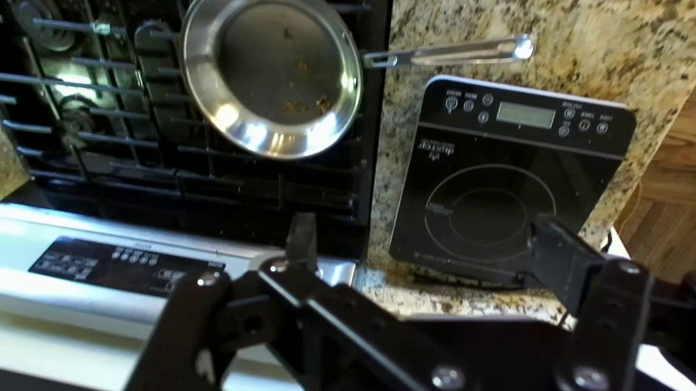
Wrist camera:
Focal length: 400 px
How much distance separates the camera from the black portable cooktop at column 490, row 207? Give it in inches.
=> The camera is 25.5 in from the black portable cooktop at column 490, row 207.
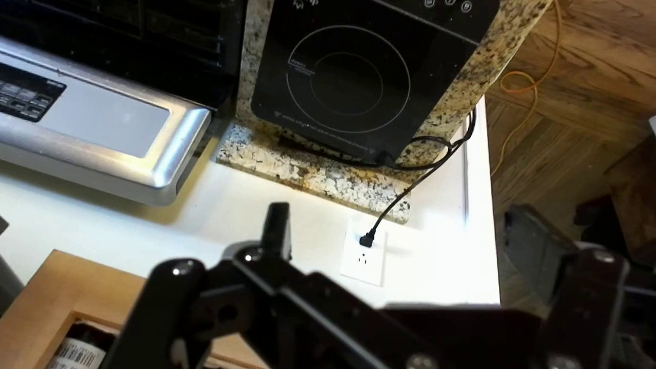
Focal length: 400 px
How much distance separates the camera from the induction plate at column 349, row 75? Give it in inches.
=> The camera is 25.2 in from the induction plate at column 349, row 75.
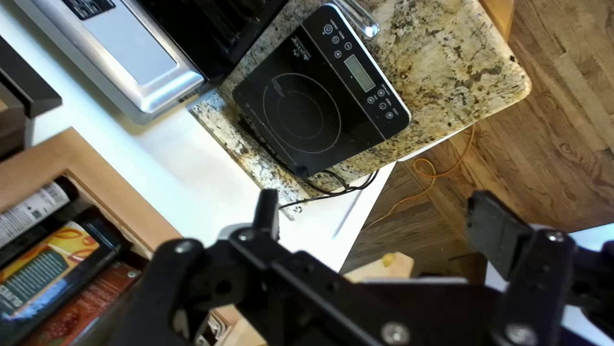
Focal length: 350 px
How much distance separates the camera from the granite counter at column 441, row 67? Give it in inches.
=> The camera is 26.5 in from the granite counter at column 441, row 67.
